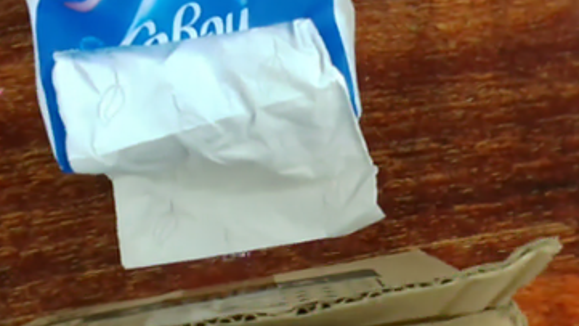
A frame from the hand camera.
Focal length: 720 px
(1) How far apart, point to point, are the spot at pixel (69, 309) and the spot at pixel (193, 143)? Give it in m. Number only.
Solution: 0.115
(2) Would you say the spot at pixel (230, 230) sits under 0.3 meters away from the camera? Yes or no?
Solution: No.
(3) What depth does the camera see the spot at pixel (69, 309) at? Give it in m. Number only.
Solution: 0.371
(4) Report the point-to-point distance between the spot at pixel (472, 77) and the spot at pixel (453, 154). Give it in m. Number only.
Solution: 0.042
